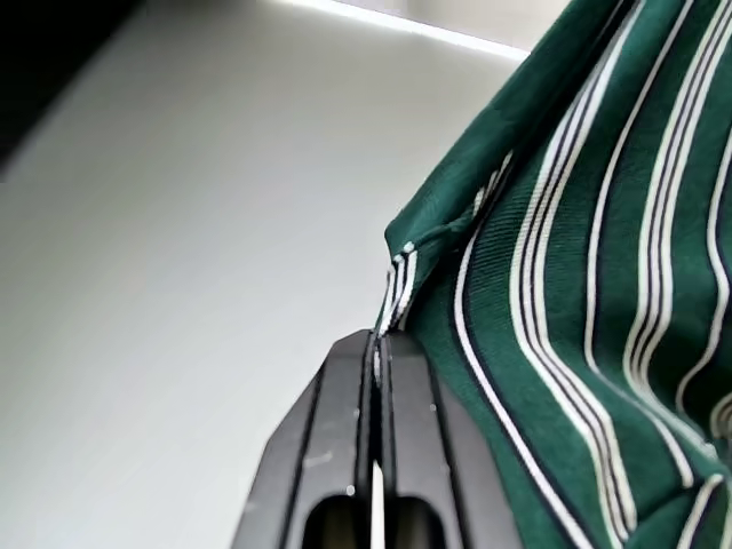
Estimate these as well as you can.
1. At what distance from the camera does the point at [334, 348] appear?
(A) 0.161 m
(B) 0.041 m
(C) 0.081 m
(C) 0.081 m
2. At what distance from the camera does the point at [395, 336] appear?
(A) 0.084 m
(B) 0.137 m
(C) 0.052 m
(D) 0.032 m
(A) 0.084 m
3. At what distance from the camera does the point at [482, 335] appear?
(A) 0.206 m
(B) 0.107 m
(B) 0.107 m
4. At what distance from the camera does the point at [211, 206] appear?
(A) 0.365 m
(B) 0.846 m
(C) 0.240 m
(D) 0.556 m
(B) 0.846 m
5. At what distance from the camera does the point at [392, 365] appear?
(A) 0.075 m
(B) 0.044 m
(A) 0.075 m
